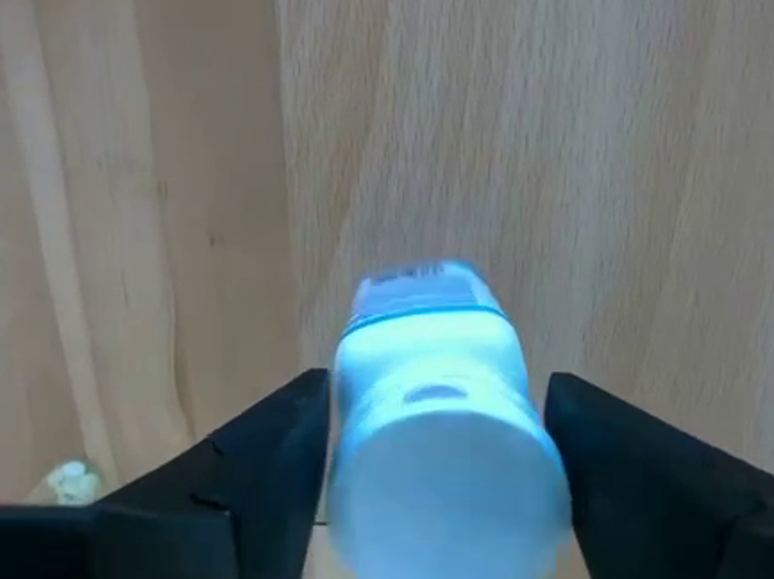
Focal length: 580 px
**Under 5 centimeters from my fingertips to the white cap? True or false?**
true

